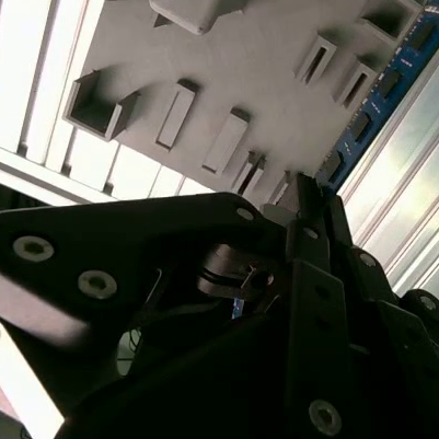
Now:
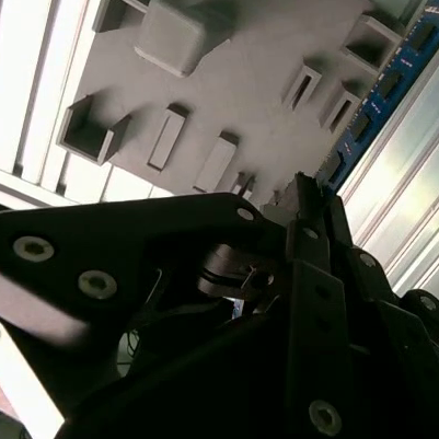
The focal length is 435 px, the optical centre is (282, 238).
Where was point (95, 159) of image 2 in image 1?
[103, 134]
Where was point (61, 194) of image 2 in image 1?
[67, 174]
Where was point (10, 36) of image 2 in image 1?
[15, 8]
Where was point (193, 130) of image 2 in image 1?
[203, 107]
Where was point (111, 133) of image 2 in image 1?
[119, 107]
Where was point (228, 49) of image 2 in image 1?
[240, 21]
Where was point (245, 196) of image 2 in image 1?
[255, 178]
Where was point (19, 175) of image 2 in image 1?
[23, 155]
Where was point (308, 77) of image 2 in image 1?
[322, 49]
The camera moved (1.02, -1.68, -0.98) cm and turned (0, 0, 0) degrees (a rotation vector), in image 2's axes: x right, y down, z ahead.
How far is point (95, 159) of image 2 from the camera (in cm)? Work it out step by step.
In image 1: (103, 134)
Lens distortion: small
Corrected for the turn = (103, 134) rotated by (0, 0, 0) degrees = (103, 134)
Parallax in y = 134 - 159 = -25 px
Pixels from centre = 134 - 238 = -104 px
Depth = (focal length × move down - pixels from centre × move ahead) / parallax = (435 × (-1.68) - (-104) × (-0.98)) / (-25) = (-730.8 - 101.92) / (-25) = -832.72 / (-25) = 33.3 cm
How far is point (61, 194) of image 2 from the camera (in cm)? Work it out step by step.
In image 1: (67, 174)
Lens distortion: small
Corrected for the turn = (67, 174) rotated by (0, 0, 0) degrees = (67, 174)
Parallax in y = 174 - 194 = -20 px
Pixels from centre = 174 - 238 = -64 px
Depth = (focal length × move down - pixels from centre × move ahead) / parallax = (435 × (-1.68) - (-64) × (-0.98)) / (-20) = (-730.8 - 62.72) / (-20) = -793.52 / (-20) = 39.7 cm
